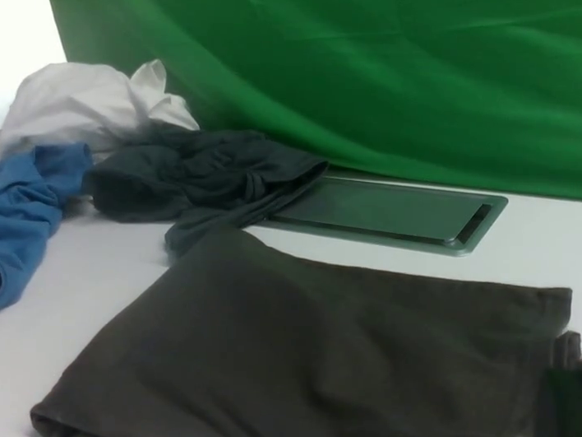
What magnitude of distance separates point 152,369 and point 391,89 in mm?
377

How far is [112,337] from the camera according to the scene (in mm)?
557

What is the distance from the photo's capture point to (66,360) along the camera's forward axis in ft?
1.994

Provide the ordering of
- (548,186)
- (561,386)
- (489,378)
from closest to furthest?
1. (561,386)
2. (489,378)
3. (548,186)

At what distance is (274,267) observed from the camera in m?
0.606

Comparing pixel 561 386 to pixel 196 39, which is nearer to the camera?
pixel 561 386

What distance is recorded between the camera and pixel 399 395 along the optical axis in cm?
48.4

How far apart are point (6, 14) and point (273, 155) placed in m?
0.728

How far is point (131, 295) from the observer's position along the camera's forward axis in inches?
26.53

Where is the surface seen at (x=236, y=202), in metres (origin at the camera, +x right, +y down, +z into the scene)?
(-0.055, -0.017, 0.772)

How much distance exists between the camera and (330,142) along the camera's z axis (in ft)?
2.690

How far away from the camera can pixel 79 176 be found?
848 millimetres

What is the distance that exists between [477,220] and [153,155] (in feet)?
1.166

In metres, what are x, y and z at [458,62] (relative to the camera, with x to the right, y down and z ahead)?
(0.158, -0.148, 0.696)

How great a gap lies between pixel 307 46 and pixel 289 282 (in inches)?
11.94

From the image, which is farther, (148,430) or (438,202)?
(438,202)

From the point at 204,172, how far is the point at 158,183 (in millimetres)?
48

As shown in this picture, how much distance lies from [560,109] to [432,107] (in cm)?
12.7

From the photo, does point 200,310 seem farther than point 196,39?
No

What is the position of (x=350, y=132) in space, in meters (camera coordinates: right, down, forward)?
(0.064, -0.093, 0.805)

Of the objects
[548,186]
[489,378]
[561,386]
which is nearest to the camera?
[561,386]

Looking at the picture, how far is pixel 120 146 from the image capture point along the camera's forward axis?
882 millimetres

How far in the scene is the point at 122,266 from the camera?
0.718 metres
